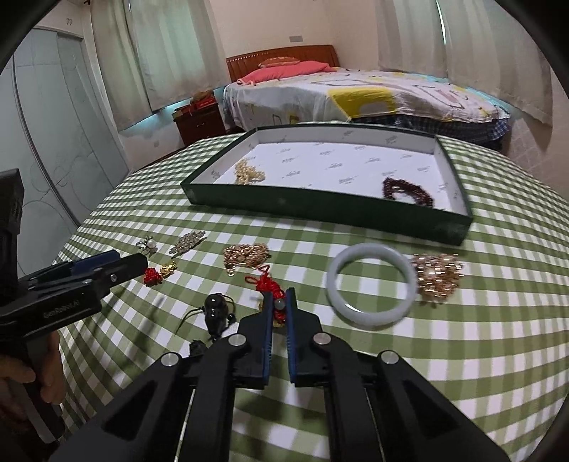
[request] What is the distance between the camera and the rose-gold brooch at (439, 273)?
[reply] 12.3 cm
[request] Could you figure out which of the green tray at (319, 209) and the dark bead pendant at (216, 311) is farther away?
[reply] the green tray
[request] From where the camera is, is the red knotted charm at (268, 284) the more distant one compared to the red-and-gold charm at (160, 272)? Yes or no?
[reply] no
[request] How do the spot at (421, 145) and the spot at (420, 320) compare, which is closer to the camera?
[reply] the spot at (420, 320)
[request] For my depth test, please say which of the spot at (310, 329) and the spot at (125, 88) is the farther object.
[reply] the spot at (125, 88)
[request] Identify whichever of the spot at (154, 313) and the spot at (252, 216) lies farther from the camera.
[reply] the spot at (252, 216)
